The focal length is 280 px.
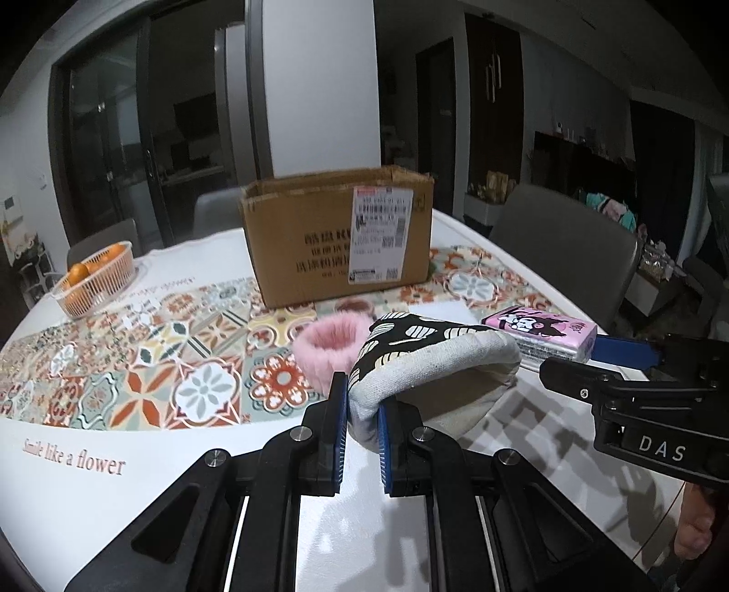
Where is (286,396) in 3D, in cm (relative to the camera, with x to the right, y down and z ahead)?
(-7.0, 8.2, 24.8)

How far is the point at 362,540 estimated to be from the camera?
0.14 m

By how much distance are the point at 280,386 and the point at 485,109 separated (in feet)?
9.05

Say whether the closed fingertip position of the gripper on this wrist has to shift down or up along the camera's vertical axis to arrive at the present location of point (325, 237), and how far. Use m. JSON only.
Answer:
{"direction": "up", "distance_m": 0.119}

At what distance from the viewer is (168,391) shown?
0.25 metres

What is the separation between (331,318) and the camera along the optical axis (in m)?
0.26

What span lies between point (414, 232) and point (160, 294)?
45.2cm

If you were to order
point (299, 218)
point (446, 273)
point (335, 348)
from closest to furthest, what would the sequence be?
point (335, 348)
point (299, 218)
point (446, 273)

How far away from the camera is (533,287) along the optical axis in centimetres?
38.1

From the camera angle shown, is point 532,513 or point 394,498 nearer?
point 532,513

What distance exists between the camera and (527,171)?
225.2cm

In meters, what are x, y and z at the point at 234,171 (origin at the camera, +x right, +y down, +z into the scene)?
(-0.759, -0.828, 1.413)

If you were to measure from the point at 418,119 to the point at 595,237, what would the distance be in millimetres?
3425

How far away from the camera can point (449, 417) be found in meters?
0.12

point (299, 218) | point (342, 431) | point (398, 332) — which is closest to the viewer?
point (342, 431)

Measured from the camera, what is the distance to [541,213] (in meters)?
0.46

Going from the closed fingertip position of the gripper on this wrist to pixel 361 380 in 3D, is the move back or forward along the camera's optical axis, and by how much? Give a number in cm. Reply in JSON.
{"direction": "back", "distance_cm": 2.7}

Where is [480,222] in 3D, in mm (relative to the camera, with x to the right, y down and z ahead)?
(1055, -770, 2245)

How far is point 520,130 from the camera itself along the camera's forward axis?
2.02 meters

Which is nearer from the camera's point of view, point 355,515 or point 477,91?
point 355,515

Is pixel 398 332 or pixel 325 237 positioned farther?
pixel 325 237

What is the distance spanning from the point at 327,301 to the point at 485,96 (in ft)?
8.69

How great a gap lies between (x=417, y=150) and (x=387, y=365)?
3.77 meters

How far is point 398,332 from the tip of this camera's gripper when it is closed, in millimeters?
30

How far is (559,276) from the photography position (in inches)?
16.33

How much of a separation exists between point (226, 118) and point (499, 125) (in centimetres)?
229.5

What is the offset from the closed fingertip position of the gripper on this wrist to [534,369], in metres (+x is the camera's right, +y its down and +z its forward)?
(0.105, 0.001, 0.013)
